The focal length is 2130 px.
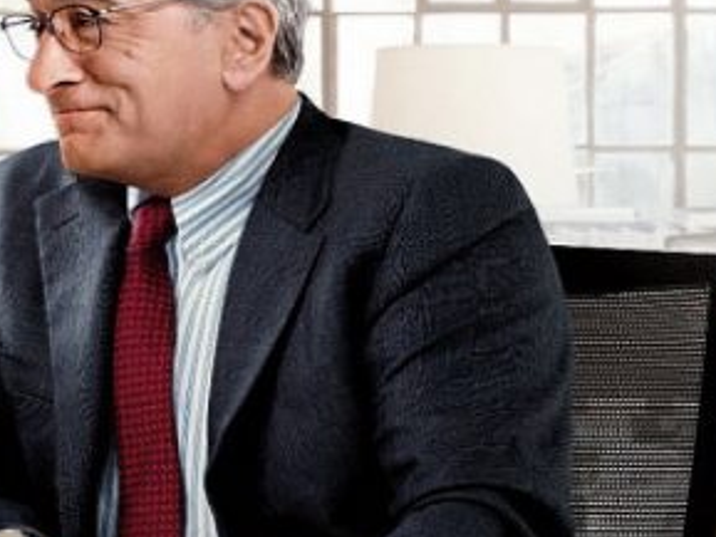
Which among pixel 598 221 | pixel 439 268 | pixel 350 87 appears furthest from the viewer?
pixel 350 87

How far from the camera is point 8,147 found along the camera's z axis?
849cm

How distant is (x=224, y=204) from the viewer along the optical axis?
1.93 m

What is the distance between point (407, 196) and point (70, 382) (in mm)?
351

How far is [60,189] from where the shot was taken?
202 centimetres

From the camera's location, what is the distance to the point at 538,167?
4.54m

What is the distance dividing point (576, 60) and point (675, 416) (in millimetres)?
6528

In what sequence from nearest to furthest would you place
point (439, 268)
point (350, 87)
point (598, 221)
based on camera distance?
point (439, 268) < point (598, 221) < point (350, 87)

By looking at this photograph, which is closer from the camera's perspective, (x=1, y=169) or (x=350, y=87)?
(x=1, y=169)

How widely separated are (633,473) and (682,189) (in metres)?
6.57

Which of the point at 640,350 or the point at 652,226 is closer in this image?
the point at 640,350

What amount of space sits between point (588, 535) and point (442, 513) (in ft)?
1.28

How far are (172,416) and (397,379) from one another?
223 millimetres

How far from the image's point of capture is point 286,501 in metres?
1.82

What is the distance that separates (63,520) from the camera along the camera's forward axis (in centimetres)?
189

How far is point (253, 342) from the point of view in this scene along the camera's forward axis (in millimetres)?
1825

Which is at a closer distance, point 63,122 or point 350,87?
point 63,122

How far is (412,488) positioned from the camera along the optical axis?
172cm

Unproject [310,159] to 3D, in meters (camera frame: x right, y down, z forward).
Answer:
(-0.04, -0.10, 1.90)

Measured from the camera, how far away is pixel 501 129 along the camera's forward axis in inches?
179

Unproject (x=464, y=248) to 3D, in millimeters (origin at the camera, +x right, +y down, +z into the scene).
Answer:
(90, -17, 1814)

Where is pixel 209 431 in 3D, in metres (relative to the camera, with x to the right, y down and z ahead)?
(-0.13, 0.14, 1.83)

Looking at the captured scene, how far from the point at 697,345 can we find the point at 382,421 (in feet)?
1.21
